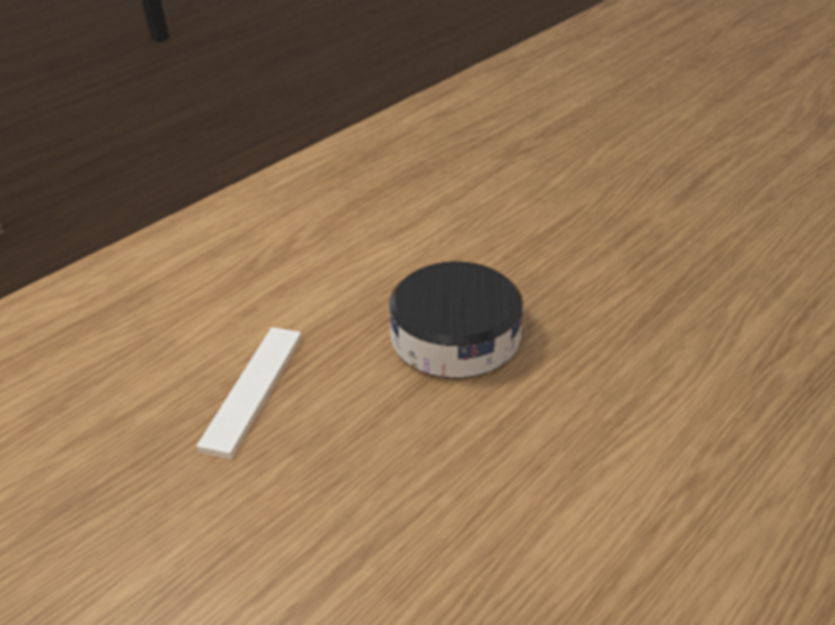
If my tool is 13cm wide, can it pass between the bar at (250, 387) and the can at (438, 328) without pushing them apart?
No
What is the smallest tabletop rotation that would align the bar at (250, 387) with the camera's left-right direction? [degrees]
75°
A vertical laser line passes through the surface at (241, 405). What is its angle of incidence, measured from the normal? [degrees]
0°
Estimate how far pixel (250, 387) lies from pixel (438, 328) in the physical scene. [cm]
12cm
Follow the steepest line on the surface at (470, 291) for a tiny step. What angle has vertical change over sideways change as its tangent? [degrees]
0°
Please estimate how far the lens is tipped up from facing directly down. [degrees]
51°
